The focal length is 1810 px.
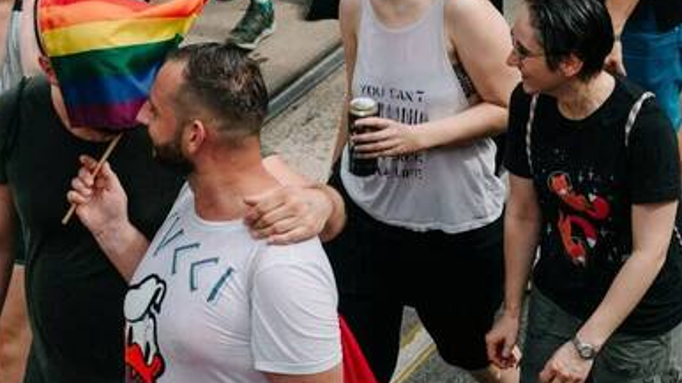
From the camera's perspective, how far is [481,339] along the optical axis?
212 inches

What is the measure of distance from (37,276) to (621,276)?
1429 millimetres

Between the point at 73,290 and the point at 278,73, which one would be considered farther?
the point at 278,73

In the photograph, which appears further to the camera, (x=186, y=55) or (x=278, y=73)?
(x=278, y=73)

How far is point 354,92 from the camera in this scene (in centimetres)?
522

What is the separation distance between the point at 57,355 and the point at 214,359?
766 millimetres

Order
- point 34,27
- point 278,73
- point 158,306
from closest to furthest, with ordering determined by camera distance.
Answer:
1. point 158,306
2. point 34,27
3. point 278,73

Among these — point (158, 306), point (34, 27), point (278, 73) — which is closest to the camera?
point (158, 306)

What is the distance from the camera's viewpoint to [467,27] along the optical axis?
16.1 feet

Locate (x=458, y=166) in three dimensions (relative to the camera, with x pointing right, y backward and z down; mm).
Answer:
(331, -5109, -70)

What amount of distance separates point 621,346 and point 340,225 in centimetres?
87

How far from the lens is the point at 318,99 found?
806 centimetres

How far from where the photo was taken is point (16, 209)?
443 cm

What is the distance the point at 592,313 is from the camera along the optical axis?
4.60 meters

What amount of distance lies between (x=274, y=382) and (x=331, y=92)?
14.8ft

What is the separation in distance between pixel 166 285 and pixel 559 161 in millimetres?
1193

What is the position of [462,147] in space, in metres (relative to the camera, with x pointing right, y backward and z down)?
(0.34, -5.07, -0.12)

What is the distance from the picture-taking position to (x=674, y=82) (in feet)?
20.4

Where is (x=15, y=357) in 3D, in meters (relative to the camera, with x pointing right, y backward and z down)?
(-0.94, -5.20, 0.48)

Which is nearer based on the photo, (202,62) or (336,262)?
(202,62)

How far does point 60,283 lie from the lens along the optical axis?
4.30 m

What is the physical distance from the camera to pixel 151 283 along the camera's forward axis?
12.7 ft

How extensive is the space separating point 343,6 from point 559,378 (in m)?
1.33
